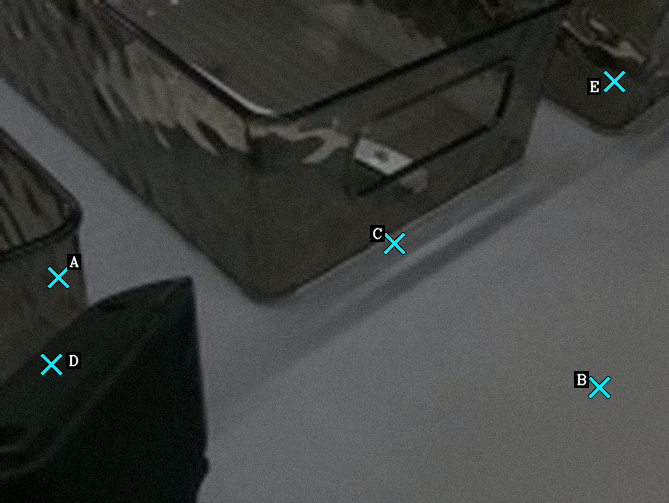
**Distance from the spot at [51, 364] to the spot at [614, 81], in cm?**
33.3

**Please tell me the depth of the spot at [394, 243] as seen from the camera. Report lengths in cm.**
31.1

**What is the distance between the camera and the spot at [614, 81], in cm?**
36.2

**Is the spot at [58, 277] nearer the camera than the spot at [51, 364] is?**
nope

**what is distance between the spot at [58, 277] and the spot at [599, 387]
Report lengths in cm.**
16.9

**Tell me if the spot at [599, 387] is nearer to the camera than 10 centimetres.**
nope

